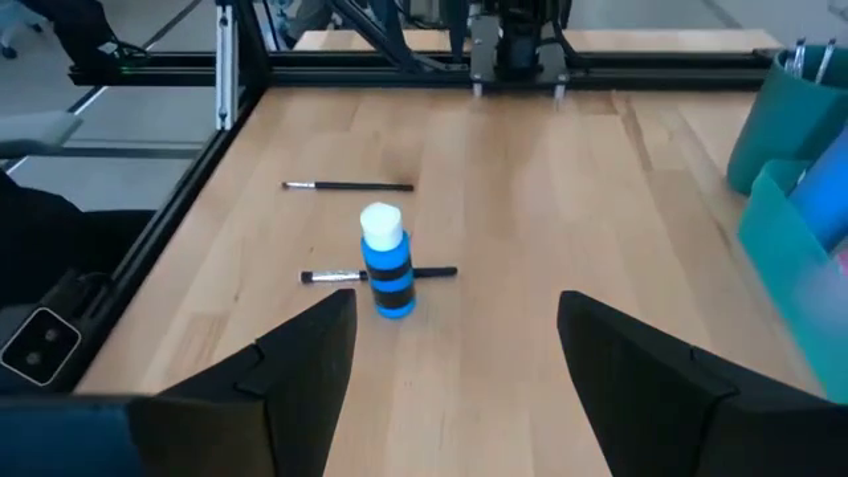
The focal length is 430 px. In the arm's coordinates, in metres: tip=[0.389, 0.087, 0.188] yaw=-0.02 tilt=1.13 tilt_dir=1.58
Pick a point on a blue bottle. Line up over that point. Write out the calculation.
Blue bottle: pixel (386, 265)
Spot straight below the gripper: below the image
Error right in the image ≈ -0.044 m
Error up in the image ≈ 0.127 m
Image right, in the arm's axes = (cos(yaw), sin(yaw)) = (cos(-0.02), sin(-0.02)) = (1.000, -0.020)
Image up, in the arm's axes = (-sin(yaw), cos(yaw)) = (0.020, 1.000)
Move = error right * image right + error up * image up = -0.044 * (1.000, -0.020) + 0.127 * (0.020, 1.000) = (-0.041, 0.128) m
Goal = tip + move = (0.389, 0.087) + (-0.041, 0.128) = (0.348, 0.215) m
Distance to move = sqrt((-0.041)^2 + 0.128^2) = 0.134 m
Lined up already (within 0.02 m)? 0.134 >= 0.02, so no
